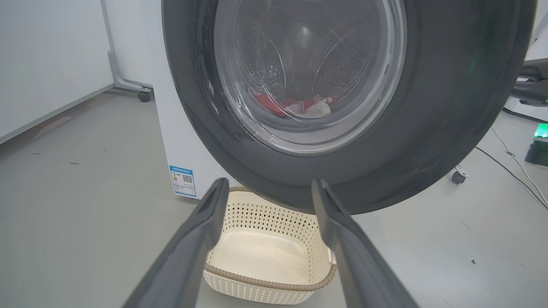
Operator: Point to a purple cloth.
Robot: No purple cloth in view, so I can't say.
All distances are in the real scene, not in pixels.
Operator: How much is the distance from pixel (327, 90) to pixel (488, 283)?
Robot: 74.8 centimetres
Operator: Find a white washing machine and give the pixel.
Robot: (171, 128)
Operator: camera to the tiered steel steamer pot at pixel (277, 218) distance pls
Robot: I can't answer that: there isn't a tiered steel steamer pot in the photo.
